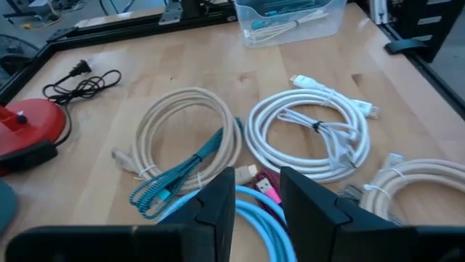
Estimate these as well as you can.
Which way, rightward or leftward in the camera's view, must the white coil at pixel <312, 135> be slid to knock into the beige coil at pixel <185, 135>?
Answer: leftward
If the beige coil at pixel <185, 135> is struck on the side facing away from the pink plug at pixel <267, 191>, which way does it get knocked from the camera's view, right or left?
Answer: right
